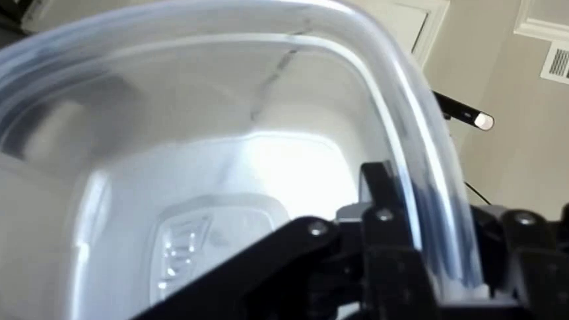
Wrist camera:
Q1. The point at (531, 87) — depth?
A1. Around 123.8 cm

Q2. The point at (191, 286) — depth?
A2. Around 10.1 cm

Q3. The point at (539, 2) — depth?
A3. Around 125.7 cm

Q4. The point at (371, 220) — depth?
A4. Around 12.4 cm

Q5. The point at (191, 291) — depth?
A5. Around 9.9 cm

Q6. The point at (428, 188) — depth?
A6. Around 13.6 cm

